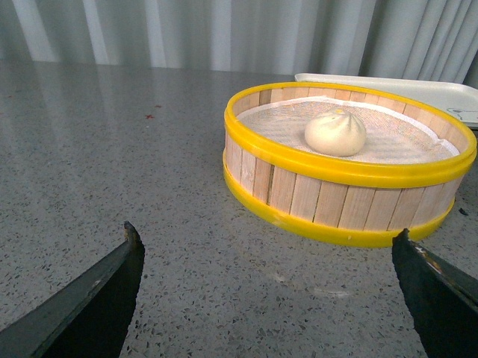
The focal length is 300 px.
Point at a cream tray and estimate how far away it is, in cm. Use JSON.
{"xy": [448, 92], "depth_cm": 64.8}
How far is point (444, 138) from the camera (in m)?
0.28
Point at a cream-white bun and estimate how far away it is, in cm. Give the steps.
Position in the image: (335, 133)
Edges: (305, 132), (366, 132)
Size in pixels = 366 - 305 = 61 px
True size ~ 5.6 cm
Distance = focal length * true size / size in pixels = 300 * 5.6 / 61 = 27.5 cm
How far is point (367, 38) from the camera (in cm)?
68.6
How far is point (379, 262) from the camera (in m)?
0.20
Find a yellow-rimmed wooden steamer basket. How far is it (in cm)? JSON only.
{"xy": [328, 202], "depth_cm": 20.3}
